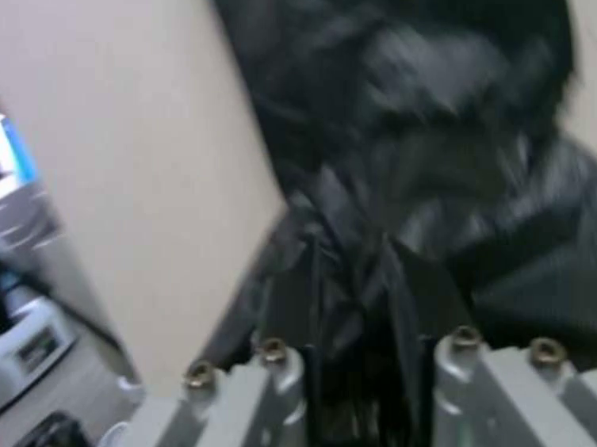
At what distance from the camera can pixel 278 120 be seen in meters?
0.420

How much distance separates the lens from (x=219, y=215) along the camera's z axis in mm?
560

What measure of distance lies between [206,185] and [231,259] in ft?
0.299

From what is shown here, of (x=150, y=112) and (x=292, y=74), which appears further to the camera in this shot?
(x=150, y=112)

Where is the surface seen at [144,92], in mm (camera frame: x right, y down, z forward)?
(-205, -131, 526)

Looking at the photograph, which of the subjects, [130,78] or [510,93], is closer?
[510,93]

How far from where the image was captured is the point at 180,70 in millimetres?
498

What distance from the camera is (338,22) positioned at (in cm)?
36.5

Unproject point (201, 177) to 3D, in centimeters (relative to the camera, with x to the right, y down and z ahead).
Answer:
(-13.4, -4.8, 54.6)

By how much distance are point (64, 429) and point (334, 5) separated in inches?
43.94

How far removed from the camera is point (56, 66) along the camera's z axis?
0.559 m

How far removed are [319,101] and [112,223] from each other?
413 millimetres

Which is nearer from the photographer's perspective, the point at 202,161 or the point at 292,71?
the point at 292,71

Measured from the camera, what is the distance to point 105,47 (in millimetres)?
522

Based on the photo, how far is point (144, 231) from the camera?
0.619 metres

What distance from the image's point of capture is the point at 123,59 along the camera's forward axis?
20.42 inches

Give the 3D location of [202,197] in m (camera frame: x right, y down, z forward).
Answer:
(-0.136, -0.028, 0.558)

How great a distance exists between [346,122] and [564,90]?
0.204 m

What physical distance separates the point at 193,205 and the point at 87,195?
0.195 m

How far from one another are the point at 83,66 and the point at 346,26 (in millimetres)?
384

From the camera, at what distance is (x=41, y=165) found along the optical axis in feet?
2.099
